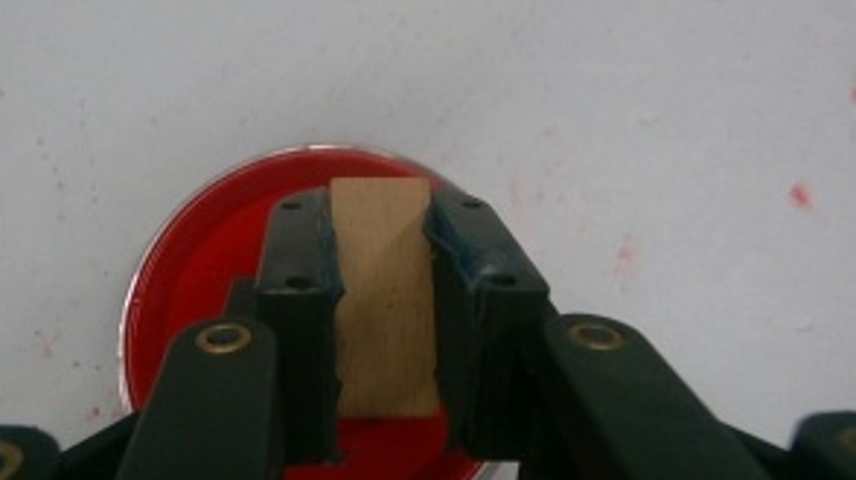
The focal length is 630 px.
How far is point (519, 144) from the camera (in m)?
0.14
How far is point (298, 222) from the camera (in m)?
0.10
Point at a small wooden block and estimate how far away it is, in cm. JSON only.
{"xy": [382, 312], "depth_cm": 10.3}
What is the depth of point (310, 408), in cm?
8.6
